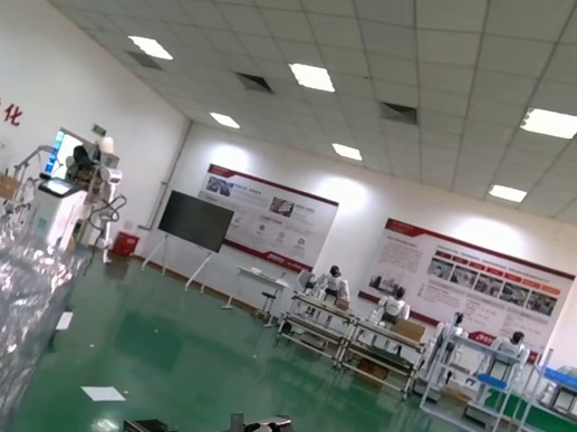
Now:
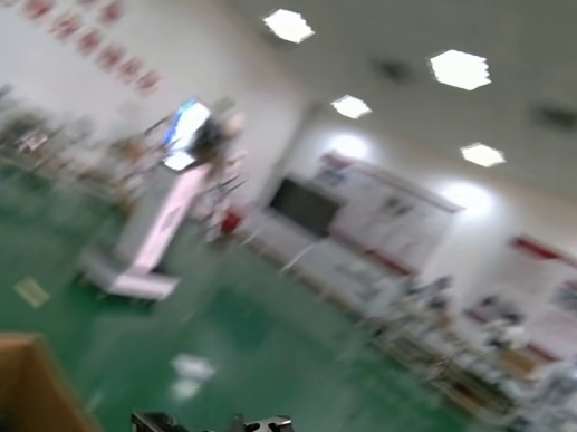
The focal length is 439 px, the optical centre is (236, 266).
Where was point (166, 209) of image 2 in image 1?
[54, 235]
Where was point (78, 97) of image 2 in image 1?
out of view
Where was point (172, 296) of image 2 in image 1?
[75, 327]
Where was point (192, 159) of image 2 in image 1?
[74, 183]
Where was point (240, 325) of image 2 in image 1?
[150, 343]
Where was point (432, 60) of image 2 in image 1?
[291, 69]
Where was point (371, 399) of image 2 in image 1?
[288, 390]
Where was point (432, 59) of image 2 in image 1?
[291, 68]
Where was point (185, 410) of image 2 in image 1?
out of view
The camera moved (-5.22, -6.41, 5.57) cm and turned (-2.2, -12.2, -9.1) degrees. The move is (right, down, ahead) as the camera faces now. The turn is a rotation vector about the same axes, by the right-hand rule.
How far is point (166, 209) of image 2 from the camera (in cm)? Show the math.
In image 1: (54, 235)
Lens distortion: small
Corrected for the turn = (54, 235) rotated by (2.2, 12.2, 9.1) degrees = (163, 201)
Shift in y = 201 - 209 = -8 px, too small to triangulate
Depth ≈ 321.2 cm
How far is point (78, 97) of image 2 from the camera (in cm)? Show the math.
In image 1: out of view, so can't triangulate
Depth ≈ 586.2 cm
